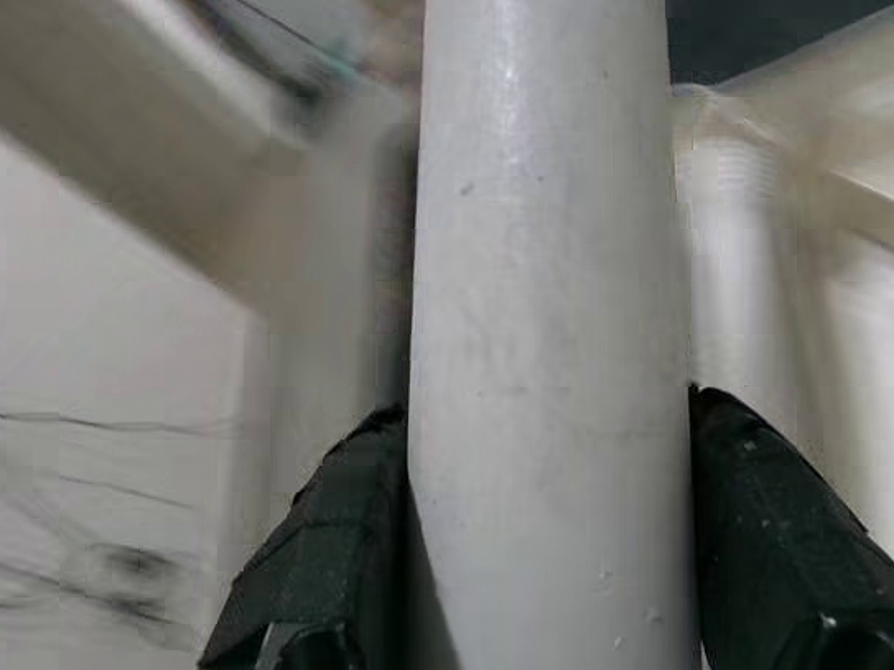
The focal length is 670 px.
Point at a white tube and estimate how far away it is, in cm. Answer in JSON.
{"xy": [552, 628], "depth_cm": 7.1}
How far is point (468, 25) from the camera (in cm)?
8.7
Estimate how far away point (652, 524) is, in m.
0.07
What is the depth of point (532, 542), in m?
0.07
